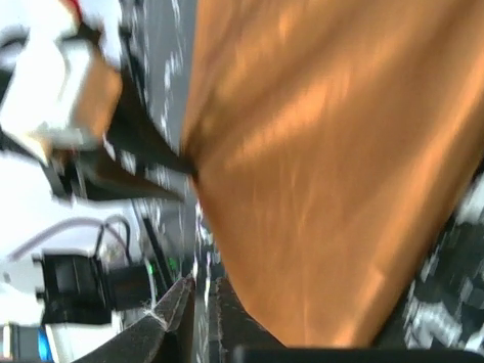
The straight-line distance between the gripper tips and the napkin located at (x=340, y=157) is 8.5 centimetres.
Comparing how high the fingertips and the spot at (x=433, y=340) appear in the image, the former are higher.
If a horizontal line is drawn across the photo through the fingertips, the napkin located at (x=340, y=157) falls above it.
